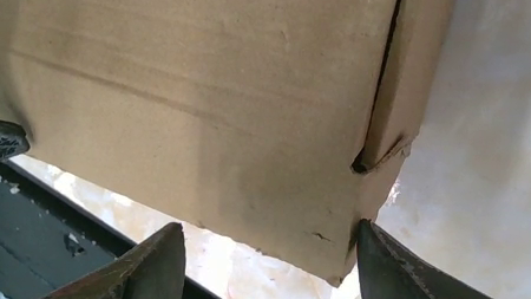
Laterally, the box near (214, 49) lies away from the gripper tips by 1.8 cm left.
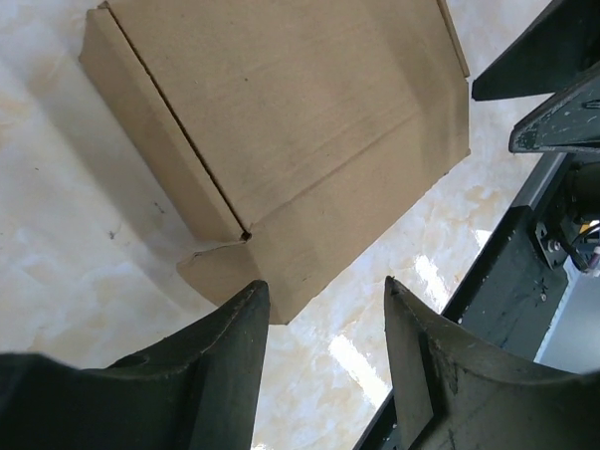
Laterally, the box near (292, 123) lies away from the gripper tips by 1.4 cm left.
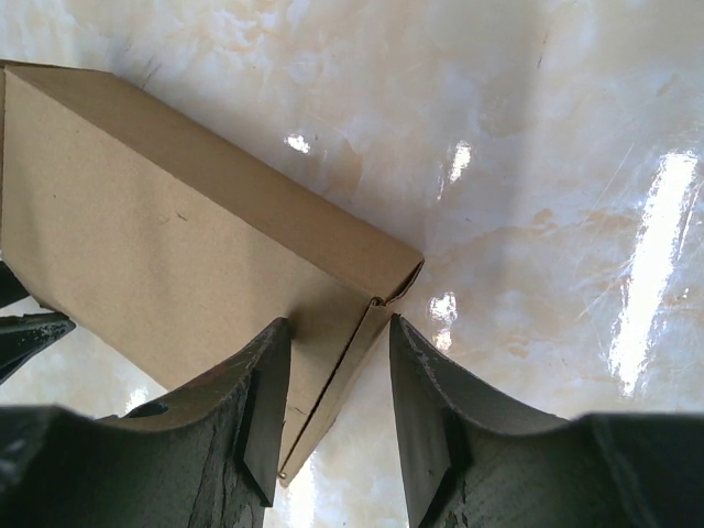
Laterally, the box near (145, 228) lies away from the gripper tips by 7.3 cm left.
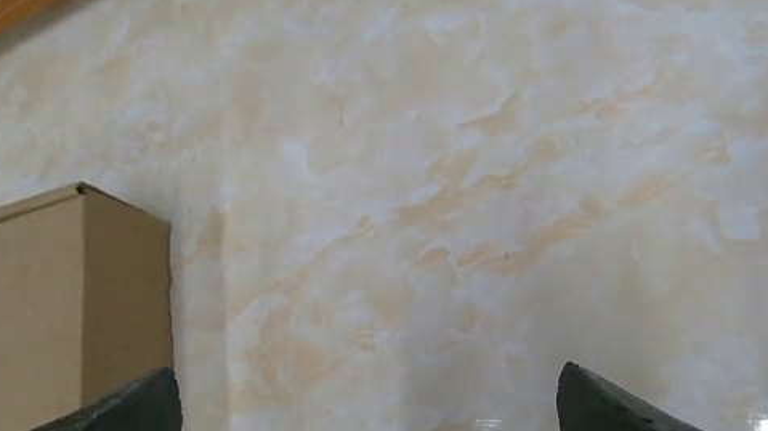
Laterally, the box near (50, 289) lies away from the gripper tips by 13.4 cm left.
